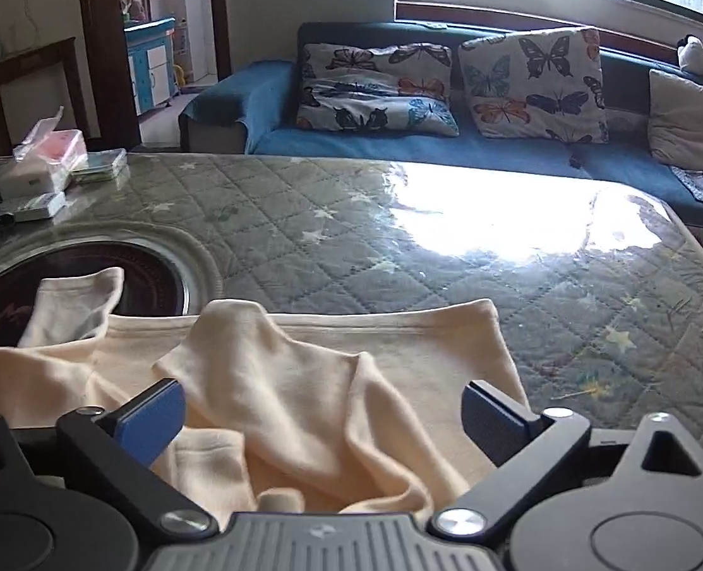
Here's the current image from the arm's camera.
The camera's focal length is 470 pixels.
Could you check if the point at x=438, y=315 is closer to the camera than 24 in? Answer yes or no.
yes
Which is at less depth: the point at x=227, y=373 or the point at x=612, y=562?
point at x=612, y=562
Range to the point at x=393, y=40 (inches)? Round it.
69
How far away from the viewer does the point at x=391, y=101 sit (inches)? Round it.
64
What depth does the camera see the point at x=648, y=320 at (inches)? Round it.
12
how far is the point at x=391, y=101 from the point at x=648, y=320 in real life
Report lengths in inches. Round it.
59
